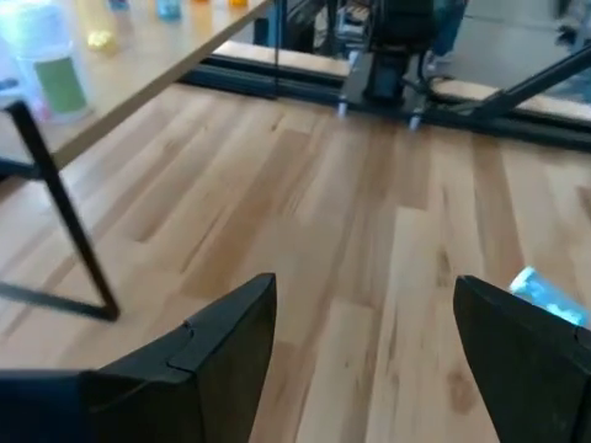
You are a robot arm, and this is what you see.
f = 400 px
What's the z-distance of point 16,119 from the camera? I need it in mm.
203
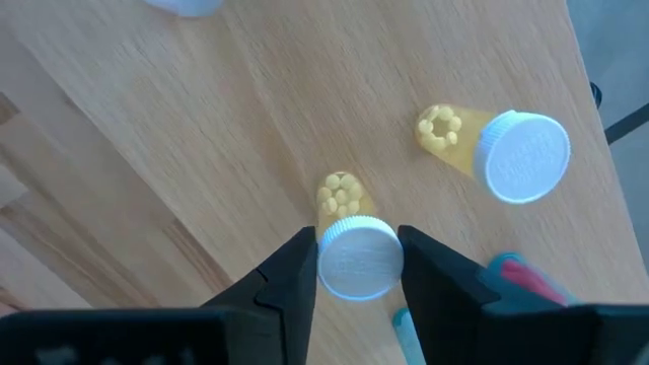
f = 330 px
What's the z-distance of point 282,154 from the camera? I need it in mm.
147
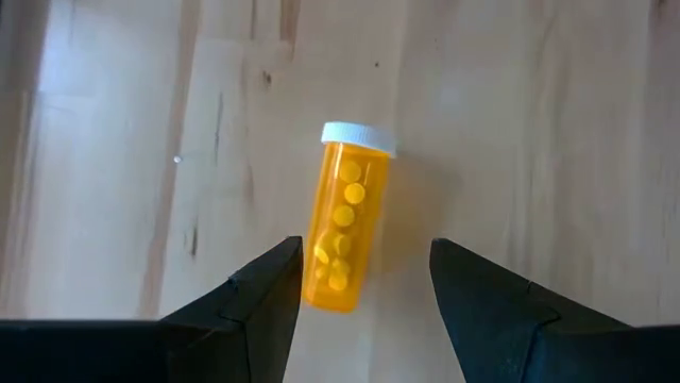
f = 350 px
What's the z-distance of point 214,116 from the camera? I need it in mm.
138
